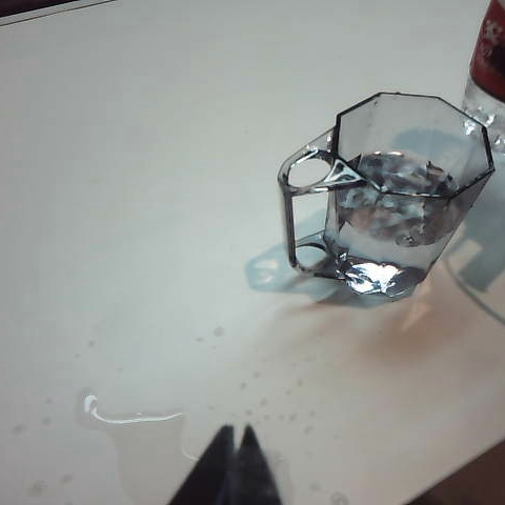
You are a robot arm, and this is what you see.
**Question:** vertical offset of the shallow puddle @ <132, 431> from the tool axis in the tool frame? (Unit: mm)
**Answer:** Shift 125 millimetres down.

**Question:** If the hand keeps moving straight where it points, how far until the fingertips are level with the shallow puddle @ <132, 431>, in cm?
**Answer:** Around 11.0 centimetres forward.

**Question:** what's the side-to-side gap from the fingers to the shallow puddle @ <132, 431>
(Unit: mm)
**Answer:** That's 72 millimetres to the left.

